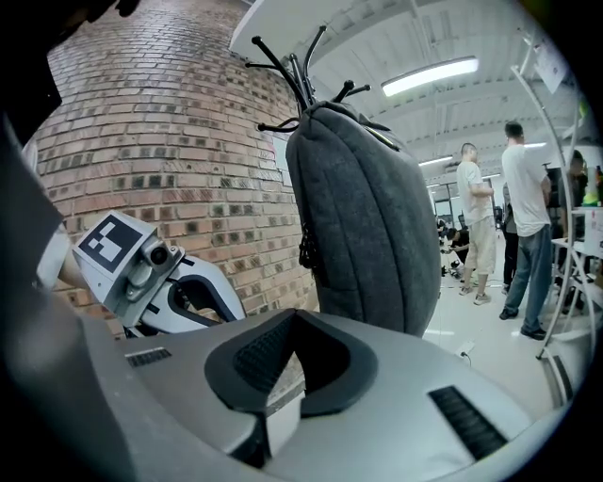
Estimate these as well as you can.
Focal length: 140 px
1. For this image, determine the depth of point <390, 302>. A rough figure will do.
The camera is 0.12 m from point <390, 302>.
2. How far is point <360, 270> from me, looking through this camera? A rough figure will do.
Somewhere near 0.12 m.
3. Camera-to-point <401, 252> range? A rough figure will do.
Estimated at 0.12 m.
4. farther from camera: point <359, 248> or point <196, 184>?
That would be point <196, 184>.
